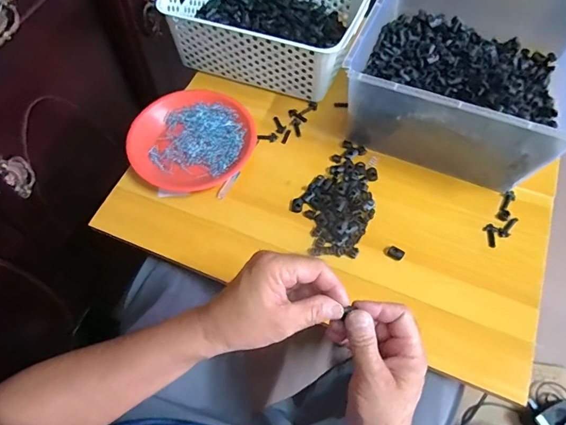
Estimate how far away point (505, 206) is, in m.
0.551
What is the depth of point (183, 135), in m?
0.601
